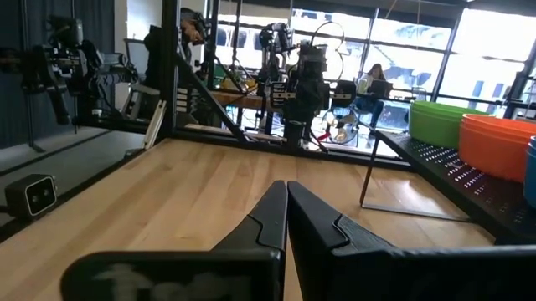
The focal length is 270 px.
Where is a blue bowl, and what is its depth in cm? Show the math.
Location: (529, 185)
Edge pixels: (529, 152), (529, 205)
Span in the image = 205 − 152 = 53 px
Physical span ≈ 4.7 cm
Depth = focal length × physical span / span in the image = 270 × 4.7 / 53 = 23.9 cm
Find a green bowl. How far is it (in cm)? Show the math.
Location: (434, 130)
Edge pixels: (431, 144), (436, 116)
Span in the image = √((436 − 431)² + (144 − 116)²) = 28 px
Physical span ≈ 4.5 cm
Depth = focal length × physical span / span in the image = 270 × 4.5 / 28 = 43.4 cm
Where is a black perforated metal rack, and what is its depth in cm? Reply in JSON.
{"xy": [487, 196], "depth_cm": 25.8}
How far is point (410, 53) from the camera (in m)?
4.360
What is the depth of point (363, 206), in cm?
53.3
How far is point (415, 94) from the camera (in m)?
4.485
